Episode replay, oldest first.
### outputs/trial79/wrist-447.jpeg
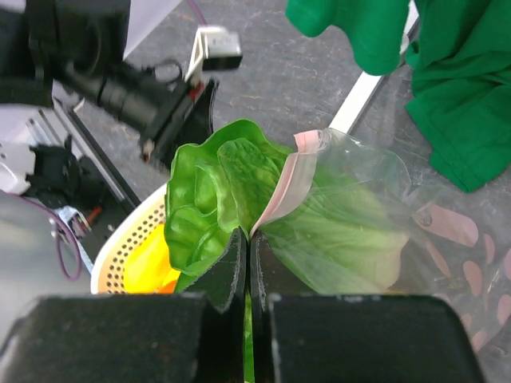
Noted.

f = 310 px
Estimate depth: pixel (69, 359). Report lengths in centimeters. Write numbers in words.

three centimetres

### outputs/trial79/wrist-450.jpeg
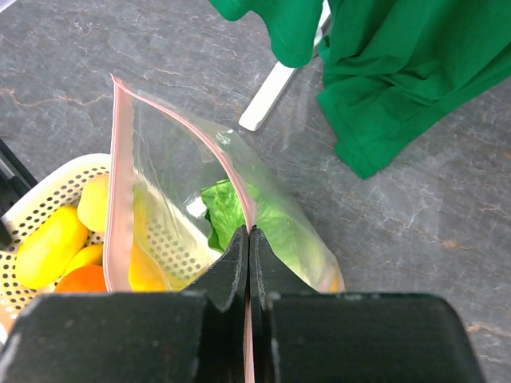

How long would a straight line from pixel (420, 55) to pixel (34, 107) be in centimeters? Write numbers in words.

sixty-one centimetres

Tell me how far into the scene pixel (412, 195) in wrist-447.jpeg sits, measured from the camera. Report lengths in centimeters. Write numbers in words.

forty-three centimetres

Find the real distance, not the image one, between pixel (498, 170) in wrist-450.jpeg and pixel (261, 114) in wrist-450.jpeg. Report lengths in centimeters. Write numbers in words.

thirty-seven centimetres

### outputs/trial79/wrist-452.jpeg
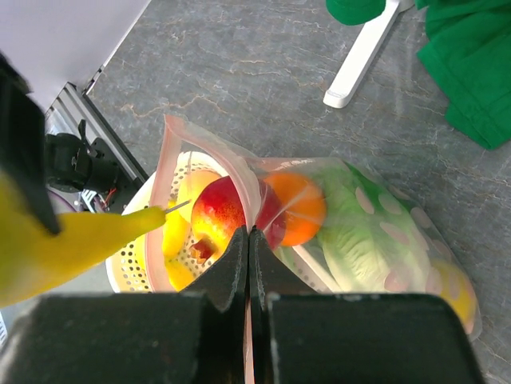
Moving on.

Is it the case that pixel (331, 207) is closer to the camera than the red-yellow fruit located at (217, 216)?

no

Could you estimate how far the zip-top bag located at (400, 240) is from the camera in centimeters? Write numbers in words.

twenty-eight centimetres

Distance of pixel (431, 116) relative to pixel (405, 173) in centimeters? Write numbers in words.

eight centimetres

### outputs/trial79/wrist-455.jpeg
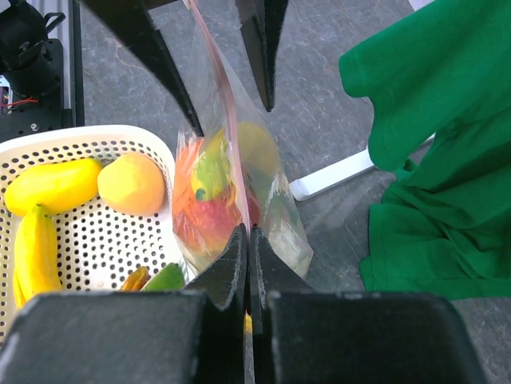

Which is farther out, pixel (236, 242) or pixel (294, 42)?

pixel (294, 42)

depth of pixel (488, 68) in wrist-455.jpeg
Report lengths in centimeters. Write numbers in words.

nineteen centimetres

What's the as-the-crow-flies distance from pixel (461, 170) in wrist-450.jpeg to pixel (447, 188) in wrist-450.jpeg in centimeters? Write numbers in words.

four centimetres

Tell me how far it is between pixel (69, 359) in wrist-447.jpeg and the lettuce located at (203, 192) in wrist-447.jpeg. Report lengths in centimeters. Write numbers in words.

fourteen centimetres

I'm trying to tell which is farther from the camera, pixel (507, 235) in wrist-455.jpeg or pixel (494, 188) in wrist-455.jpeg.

pixel (507, 235) in wrist-455.jpeg

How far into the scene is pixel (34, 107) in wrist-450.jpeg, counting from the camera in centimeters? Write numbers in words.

fifty-two centimetres

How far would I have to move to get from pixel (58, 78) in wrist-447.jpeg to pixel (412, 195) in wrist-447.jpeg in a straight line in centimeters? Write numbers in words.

forty-four centimetres

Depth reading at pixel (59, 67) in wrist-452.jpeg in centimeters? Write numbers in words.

seventy-two centimetres

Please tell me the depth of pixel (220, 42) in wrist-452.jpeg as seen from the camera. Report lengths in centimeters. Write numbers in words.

fifty-six centimetres

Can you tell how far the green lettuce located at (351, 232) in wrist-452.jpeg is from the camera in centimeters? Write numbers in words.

twenty-eight centimetres

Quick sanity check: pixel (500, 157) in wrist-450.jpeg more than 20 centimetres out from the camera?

yes

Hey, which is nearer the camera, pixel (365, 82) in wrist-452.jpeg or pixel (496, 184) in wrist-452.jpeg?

pixel (496, 184) in wrist-452.jpeg

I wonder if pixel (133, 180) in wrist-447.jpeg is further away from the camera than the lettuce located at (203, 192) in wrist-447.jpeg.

yes

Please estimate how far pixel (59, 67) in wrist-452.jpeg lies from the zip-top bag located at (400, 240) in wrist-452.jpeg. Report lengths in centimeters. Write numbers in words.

eighty centimetres

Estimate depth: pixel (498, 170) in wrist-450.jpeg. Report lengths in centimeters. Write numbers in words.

forty-seven centimetres

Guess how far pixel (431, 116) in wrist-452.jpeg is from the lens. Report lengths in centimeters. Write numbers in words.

thirty-nine centimetres

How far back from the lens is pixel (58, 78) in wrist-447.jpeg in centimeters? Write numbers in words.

twenty-eight centimetres

